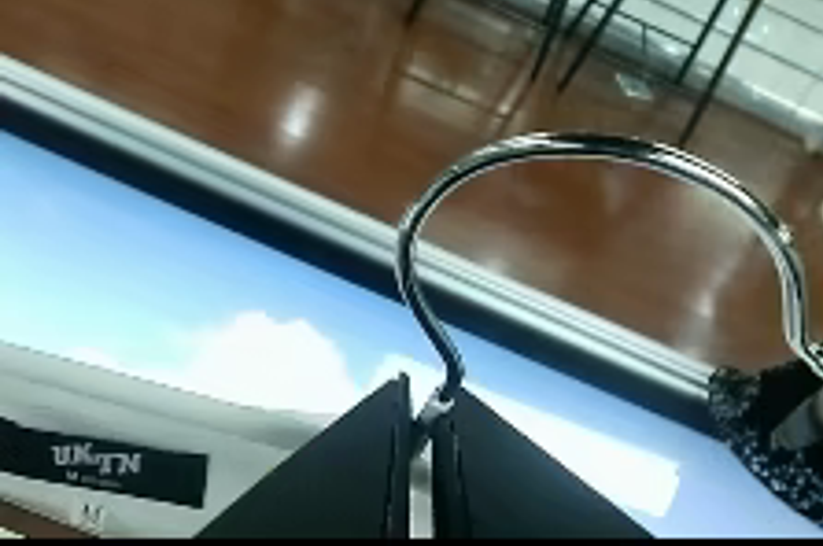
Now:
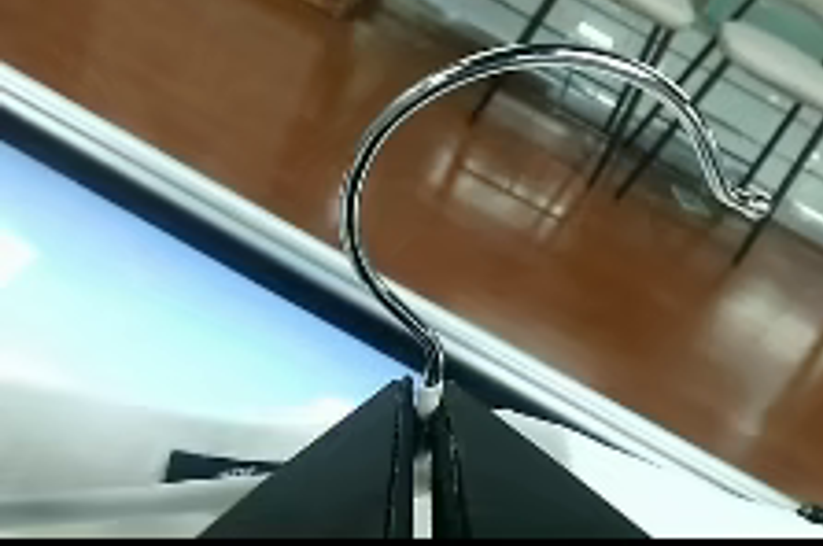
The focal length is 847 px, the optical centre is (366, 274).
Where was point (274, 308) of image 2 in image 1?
[191, 228]
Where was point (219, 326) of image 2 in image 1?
[136, 251]
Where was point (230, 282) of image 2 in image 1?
[145, 206]
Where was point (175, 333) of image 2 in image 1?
[91, 262]
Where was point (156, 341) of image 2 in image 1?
[72, 270]
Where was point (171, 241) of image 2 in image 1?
[81, 171]
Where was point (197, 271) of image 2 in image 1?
[110, 198]
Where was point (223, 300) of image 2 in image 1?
[138, 225]
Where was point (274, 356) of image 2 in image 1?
[194, 274]
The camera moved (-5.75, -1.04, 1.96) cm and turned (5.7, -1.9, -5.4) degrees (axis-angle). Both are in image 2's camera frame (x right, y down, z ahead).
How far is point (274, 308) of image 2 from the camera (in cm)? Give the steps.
Match in image 1: (191, 228)
Lens distortion: small
Without the rotation = (191, 228) rotated by (-5.7, 1.9, 5.4) degrees = (221, 297)
Shift in x = 221 - 274 = -53 px
Pixels from centre = 221 - 366 = -145 px
Depth = (focal length * move right - pixels from centre * move ahead) / shift = (847 * (-5.75) - (-145) * 1.96) / (-53) = (-4870.25 - (-284.2)) / (-53) = -4586.05 / (-53) = 86.5 cm
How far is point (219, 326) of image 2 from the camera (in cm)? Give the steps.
Match in image 1: (136, 251)
Lens distortion: small
Without the rotation = (136, 251) rotated by (-5.7, 1.9, 5.4) degrees = (165, 315)
Shift in x = 165 - 219 = -54 px
Pixels from centre = 165 - 366 = -201 px
Depth = (focal length * move right - pixels from centre * move ahead) / shift = (847 * (-5.75) - (-201) * 1.96) / (-54) = (-4870.25 - (-393.96)) / (-54) = -4476.29 / (-54) = 82.9 cm
